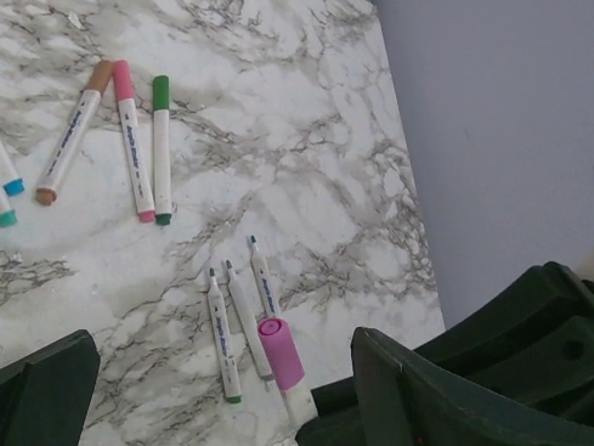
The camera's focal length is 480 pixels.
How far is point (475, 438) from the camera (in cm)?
7.2
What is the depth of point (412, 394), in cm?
9.7
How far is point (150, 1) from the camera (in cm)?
39.6
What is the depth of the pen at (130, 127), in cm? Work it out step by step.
Actual size ≈ 12.2 cm
Edges: (118, 61), (148, 221)
Size in pixels = √((148 − 118)² + (221 − 61)²) = 163 px
Depth = focal length × actual size ÷ size in pixels = 480 × 12.2 ÷ 163 = 35.9 cm
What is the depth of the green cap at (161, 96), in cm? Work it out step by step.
Actual size ≈ 2.7 cm
Edges: (161, 75), (161, 108)
Size in pixels = 108 − 75 = 33 px
Depth = focal length × actual size ÷ size in pixels = 480 × 2.7 ÷ 33 = 39.3 cm
